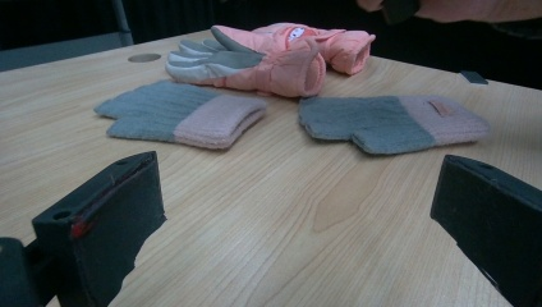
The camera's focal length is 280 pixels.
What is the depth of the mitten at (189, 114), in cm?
28.5
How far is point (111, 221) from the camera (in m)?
0.067
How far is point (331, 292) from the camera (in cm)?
13.4
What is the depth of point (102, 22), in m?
1.416
